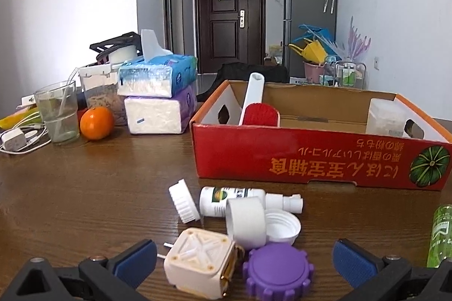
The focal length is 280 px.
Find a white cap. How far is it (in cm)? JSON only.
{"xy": [180, 194], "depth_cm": 24.1}
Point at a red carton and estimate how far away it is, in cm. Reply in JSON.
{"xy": [320, 141], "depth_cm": 28.5}
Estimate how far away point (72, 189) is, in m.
0.31
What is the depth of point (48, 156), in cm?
39.1
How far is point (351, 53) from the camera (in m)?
2.13
